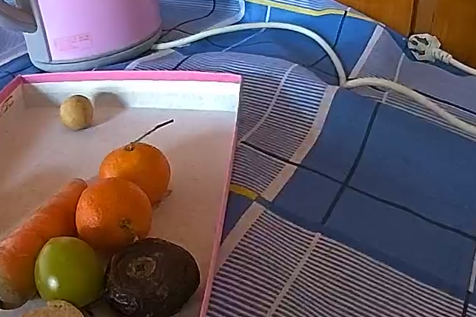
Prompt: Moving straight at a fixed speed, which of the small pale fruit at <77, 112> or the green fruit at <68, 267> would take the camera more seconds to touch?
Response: The small pale fruit.

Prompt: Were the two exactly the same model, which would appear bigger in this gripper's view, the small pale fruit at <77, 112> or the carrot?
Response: The carrot.

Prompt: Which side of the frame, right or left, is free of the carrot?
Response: Right.

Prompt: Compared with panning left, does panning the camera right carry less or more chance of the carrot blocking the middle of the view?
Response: Less.

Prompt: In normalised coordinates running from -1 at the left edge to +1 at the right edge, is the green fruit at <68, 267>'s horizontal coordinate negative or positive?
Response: Negative.

